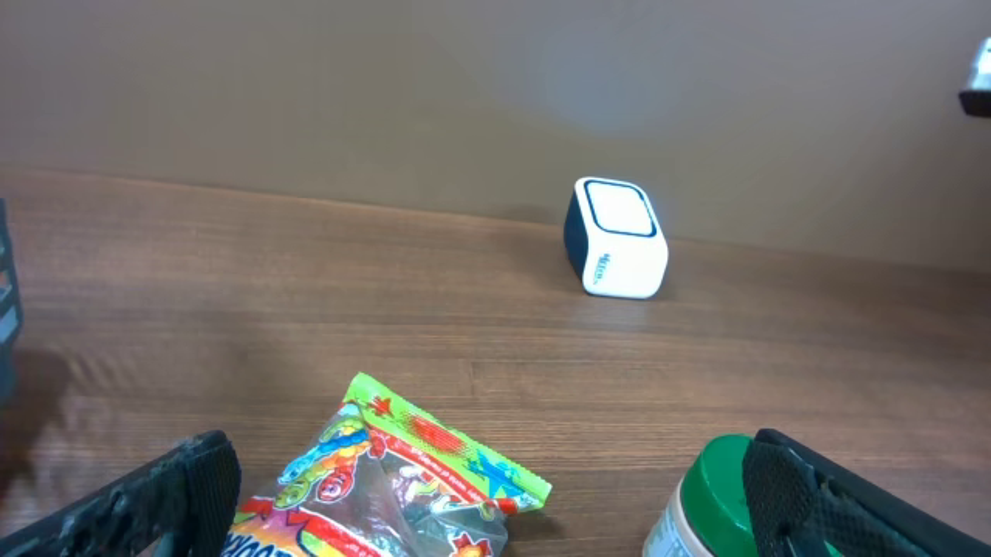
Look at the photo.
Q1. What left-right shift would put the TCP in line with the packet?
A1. About 52 mm to the left, I think.

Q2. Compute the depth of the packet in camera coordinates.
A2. 264 mm or so.

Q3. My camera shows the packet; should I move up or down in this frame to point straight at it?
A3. The answer is down.

